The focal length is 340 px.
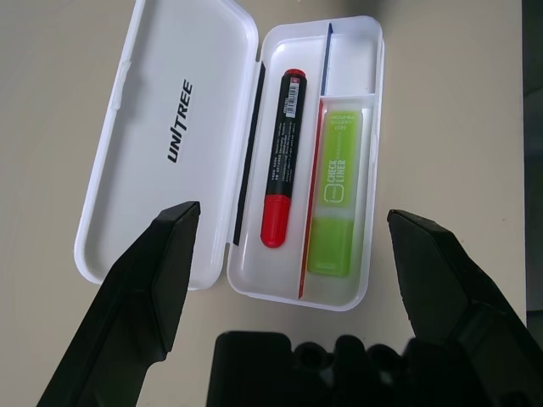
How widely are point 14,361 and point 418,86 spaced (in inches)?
14.50

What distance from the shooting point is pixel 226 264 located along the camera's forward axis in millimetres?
224

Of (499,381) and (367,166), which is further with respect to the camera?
(367,166)

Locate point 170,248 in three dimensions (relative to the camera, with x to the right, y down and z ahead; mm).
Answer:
(-27, 12, 91)

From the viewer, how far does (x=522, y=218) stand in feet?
0.59

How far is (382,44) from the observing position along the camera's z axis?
22.7 cm

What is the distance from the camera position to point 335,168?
0.684 feet

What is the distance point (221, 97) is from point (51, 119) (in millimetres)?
207

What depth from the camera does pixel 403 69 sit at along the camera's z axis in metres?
0.22

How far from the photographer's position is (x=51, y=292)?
27.4 centimetres

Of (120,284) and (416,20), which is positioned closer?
(120,284)

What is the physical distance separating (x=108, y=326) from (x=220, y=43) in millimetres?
214

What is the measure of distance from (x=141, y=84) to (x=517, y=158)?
215 mm

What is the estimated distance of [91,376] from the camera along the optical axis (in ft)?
0.20

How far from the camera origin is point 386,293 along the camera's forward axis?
0.19 metres

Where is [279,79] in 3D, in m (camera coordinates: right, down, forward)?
(0.007, -0.094, 0.249)

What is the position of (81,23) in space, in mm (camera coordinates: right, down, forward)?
(-200, -194, 353)

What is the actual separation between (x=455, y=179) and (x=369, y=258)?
0.224 feet

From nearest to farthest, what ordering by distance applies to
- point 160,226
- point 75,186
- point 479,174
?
point 160,226 < point 479,174 < point 75,186

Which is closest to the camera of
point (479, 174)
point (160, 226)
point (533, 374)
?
point (533, 374)

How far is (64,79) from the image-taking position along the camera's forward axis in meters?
0.34

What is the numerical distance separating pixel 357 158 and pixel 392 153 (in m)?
0.02

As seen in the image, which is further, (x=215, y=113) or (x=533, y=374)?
(x=215, y=113)
